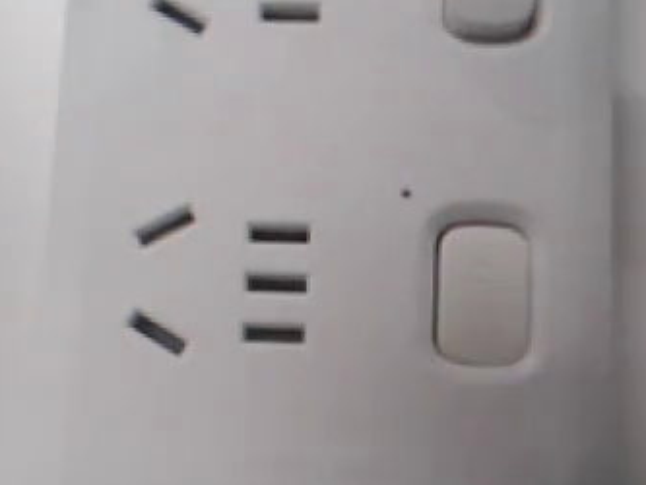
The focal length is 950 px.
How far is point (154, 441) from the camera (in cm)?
11.1
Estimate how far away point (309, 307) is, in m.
0.11
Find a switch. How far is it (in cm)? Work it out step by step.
Position in the image: (482, 258)
Edge pixels: (483, 226), (483, 365)
Apparent span = 365 − 226 = 139 px
Physical span ≈ 1.7 cm
Distance from the camera = focal length × physical span ÷ apparent span = 950 × 1.7 ÷ 139 = 11.6 cm
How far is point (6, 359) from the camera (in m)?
0.14
